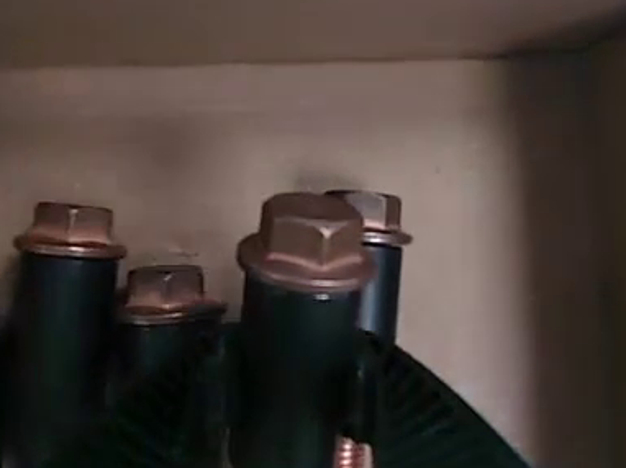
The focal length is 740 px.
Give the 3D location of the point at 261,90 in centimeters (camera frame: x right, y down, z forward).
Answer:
(-1.0, -2.8, 14.4)

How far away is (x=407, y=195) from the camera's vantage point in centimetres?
14.6

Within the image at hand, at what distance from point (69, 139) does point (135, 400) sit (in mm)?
58

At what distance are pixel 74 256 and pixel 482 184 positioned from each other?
7.8cm

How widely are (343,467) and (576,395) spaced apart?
0.05 meters

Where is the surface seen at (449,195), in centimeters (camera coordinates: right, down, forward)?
(2.7, -0.8, 14.6)

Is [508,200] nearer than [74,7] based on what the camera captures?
No

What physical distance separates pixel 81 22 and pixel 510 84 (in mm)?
81

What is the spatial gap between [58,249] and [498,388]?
0.287 ft

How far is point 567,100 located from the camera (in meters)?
0.15

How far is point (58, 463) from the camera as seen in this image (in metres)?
0.10

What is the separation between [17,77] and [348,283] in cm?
7.8

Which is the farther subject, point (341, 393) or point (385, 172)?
point (385, 172)

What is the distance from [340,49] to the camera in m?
0.14

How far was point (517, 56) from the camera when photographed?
147 millimetres

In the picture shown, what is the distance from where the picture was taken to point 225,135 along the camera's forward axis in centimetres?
14.4

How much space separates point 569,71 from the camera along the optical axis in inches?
5.84

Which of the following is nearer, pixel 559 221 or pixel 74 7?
pixel 74 7

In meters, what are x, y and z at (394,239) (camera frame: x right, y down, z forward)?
(0.015, 0.001, 0.139)

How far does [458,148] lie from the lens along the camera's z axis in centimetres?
14.6

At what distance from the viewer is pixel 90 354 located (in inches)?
5.19
